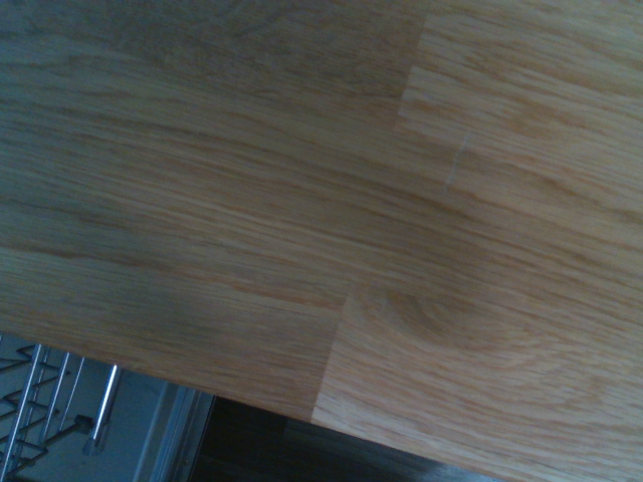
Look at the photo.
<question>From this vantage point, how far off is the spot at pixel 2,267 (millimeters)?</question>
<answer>212 mm.</answer>
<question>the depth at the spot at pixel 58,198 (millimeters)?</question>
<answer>214 mm.</answer>
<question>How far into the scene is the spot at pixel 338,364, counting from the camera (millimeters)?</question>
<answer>212 mm.</answer>
